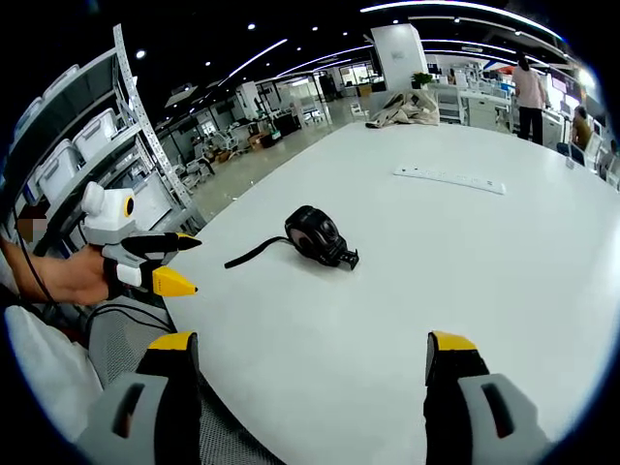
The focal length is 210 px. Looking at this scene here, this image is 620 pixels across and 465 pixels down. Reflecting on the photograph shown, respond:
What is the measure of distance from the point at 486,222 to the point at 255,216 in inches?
20.81

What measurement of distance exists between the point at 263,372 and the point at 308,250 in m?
0.194

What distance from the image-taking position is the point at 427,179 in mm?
418

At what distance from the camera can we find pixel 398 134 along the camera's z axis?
70.4cm

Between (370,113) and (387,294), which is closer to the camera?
(387,294)

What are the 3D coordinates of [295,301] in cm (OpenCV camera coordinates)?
(-2.6, 9.2, 29.2)

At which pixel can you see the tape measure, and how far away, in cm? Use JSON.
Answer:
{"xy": [315, 233], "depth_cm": 28.6}

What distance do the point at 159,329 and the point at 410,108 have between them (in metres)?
1.258

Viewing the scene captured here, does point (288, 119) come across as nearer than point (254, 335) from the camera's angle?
No

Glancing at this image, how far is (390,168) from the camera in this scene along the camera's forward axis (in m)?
0.503

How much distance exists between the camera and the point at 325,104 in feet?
16.273

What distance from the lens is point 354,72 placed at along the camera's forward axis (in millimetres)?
4378

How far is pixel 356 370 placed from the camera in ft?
0.642

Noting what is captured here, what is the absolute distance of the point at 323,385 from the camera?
0.193 m

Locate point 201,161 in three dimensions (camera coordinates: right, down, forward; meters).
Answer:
(-2.595, -1.808, 3.972)

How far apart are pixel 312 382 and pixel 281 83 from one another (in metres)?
6.544

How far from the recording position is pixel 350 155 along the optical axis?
0.639 m

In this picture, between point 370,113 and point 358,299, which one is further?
point 370,113
